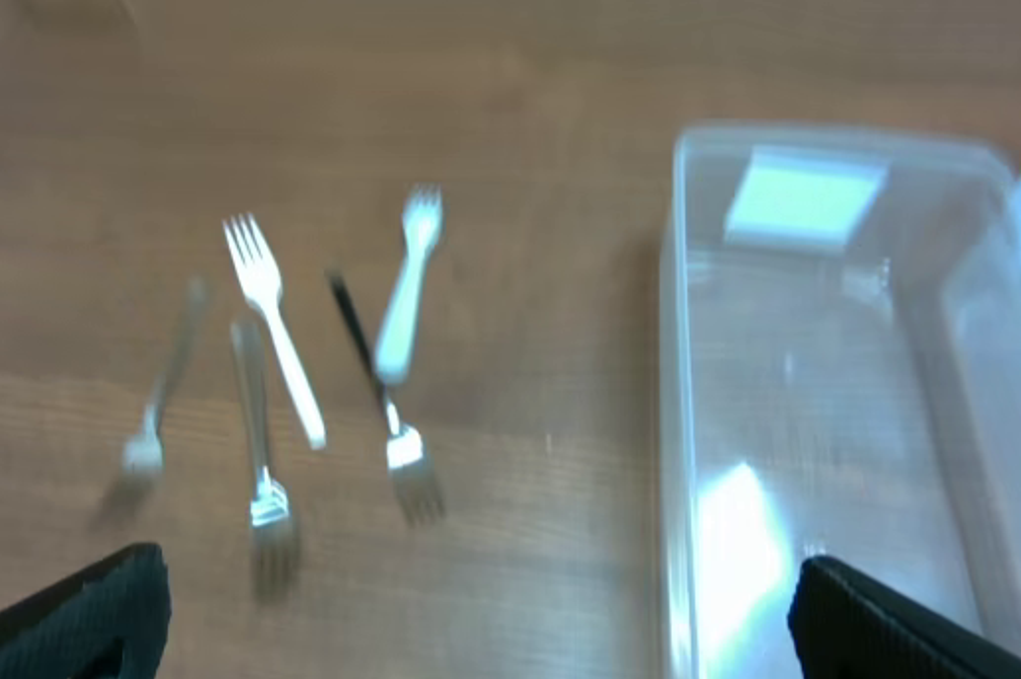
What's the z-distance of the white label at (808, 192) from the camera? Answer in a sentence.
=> I'd say 0.399 m.
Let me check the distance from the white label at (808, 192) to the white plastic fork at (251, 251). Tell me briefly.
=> Somewhere around 0.376 m.
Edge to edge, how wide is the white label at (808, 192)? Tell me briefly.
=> Approximately 0.085 m.
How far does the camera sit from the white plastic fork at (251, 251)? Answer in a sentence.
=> It's about 0.461 m away.
